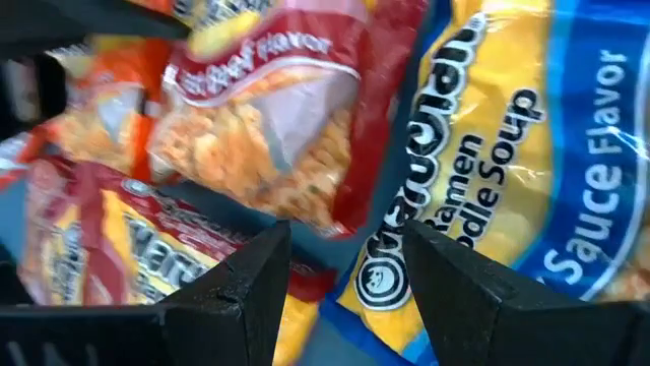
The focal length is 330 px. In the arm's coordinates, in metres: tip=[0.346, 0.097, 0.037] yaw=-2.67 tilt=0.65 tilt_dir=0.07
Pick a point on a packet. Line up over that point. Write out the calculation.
Packet: at (285, 154)
Going straight down, the gripper lands at: (366, 232)
Offset right in the picture ≈ -0.028 m
Offset up in the picture ≈ 0.027 m
Picture right, in the arm's axes = (cos(yaw), sin(yaw)) = (cos(-2.67), sin(-2.67)) = (-0.891, -0.454)
Picture up, in the arm's axes = (-sin(yaw), cos(yaw)) = (0.454, -0.891)
Move = offset right × picture right + offset up × picture up = -0.028 × (-0.891, -0.454) + 0.027 × (0.454, -0.891) = (0.037, -0.011) m
New position = tip + move = (0.346, 0.097) + (0.037, -0.011) = (0.383, 0.086) m
Length of the move = √(0.037² + (-0.011)²) = 0.039 m
Lined up to begin with (within 0.02 m)? 0.039 ≥ 0.02, so no
